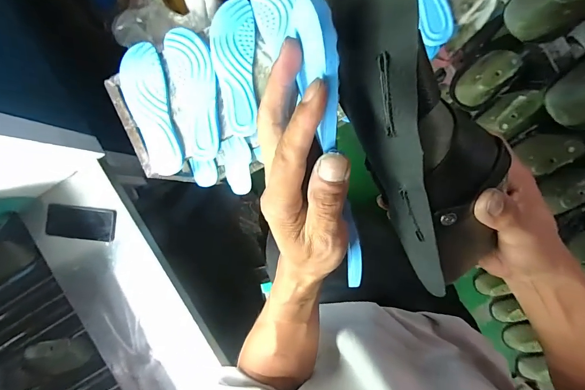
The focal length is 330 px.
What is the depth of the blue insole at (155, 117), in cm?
60.4
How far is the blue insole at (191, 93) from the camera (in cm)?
60.2
